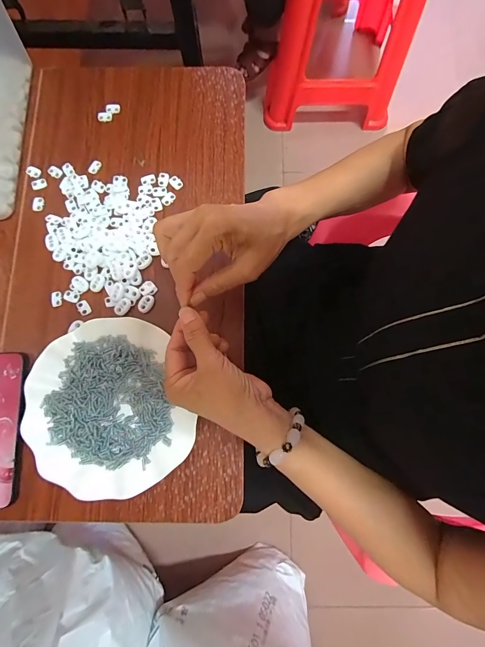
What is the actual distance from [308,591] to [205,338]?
0.863 meters

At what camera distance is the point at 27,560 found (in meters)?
0.547

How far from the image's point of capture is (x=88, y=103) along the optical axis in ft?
1.403

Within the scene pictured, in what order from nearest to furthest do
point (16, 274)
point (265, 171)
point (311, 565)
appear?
point (16, 274), point (311, 565), point (265, 171)

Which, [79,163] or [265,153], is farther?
[265,153]

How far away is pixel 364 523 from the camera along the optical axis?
0.890 ft

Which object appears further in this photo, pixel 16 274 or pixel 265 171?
pixel 265 171

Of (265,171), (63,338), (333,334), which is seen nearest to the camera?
(63,338)

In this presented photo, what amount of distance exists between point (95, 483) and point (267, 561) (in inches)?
23.51

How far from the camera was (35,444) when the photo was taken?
344 mm

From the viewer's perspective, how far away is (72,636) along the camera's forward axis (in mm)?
508

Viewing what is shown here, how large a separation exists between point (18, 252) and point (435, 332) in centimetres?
56.2

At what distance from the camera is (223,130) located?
1.391 feet

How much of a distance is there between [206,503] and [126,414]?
0.433 feet

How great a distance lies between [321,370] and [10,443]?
0.404 meters

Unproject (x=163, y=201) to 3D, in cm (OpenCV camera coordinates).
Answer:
(-10.2, -15.7, 40.5)

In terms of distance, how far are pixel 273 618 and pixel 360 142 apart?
4.146ft

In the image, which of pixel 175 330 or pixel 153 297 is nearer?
pixel 175 330

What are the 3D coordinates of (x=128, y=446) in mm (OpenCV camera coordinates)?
(-124, 133, 347)

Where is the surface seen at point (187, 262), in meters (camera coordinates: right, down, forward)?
(-0.045, -0.051, 0.262)

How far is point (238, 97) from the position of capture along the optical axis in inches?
17.17

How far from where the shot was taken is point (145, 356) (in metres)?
0.362

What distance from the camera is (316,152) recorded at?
97.7 centimetres
